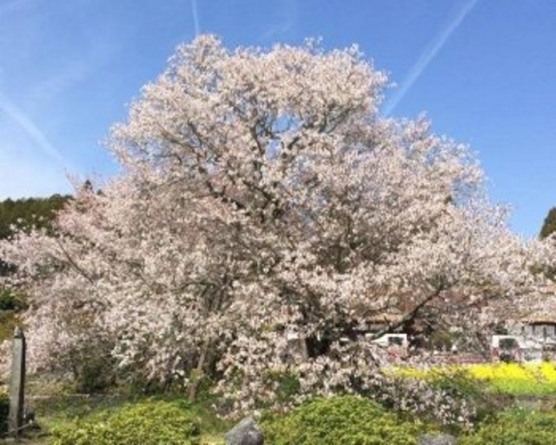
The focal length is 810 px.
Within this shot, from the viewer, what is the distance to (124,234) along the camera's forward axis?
25875mm

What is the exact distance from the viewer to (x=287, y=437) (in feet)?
39.7

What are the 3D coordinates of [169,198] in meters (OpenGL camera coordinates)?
(-3.16, 0.70, -23.75)

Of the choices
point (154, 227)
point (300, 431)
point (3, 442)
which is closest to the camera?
point (300, 431)

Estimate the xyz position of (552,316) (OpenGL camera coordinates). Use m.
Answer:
(6.43, -2.20, -19.02)

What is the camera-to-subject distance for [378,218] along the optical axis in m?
18.3

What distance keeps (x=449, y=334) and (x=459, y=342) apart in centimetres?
31

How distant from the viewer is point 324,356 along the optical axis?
17547mm

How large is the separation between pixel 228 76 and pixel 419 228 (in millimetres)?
7616

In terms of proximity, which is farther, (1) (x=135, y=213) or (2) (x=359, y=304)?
(1) (x=135, y=213)

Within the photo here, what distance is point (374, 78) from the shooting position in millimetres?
23297

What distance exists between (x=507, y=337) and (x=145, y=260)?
12031 millimetres

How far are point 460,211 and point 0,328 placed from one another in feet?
100

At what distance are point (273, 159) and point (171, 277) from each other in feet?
13.7

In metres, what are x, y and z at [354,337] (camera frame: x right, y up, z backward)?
(1.69, -2.56, -18.06)

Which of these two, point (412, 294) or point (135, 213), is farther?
point (135, 213)

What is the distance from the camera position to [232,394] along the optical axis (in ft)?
59.0

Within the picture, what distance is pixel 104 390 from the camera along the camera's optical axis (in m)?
28.1

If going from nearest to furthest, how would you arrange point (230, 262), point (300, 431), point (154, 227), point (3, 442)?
point (300, 431), point (3, 442), point (230, 262), point (154, 227)

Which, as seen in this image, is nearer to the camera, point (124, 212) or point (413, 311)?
point (413, 311)

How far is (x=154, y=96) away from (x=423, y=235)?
9385 millimetres

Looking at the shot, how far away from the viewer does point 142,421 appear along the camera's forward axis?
13.0 metres

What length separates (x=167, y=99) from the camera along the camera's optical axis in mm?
22656
